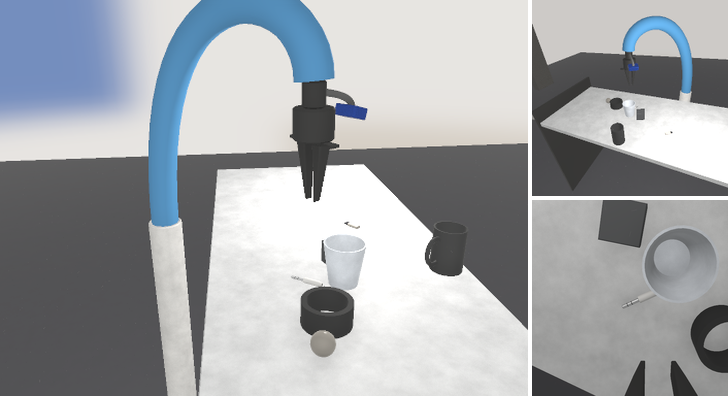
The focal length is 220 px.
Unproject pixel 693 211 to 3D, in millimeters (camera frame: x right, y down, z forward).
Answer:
(93, -128, 313)

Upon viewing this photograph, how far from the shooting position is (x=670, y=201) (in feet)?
1.025

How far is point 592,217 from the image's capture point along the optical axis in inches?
12.90

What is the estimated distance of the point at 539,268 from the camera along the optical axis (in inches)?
13.98

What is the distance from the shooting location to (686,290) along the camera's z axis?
0.278 metres

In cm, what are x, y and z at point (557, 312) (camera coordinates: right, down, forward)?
(-11.9, 2.4, 37.4)

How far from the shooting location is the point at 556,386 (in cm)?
148.5

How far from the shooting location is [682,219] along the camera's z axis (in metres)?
0.318

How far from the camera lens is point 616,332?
376 millimetres

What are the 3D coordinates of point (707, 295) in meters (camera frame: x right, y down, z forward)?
(0.126, -0.004, 0.346)

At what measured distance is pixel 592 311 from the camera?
0.369 meters

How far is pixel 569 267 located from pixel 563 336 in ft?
0.398

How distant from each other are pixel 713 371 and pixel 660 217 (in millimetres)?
283

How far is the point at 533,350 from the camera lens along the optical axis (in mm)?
397

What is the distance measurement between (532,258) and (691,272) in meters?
0.242
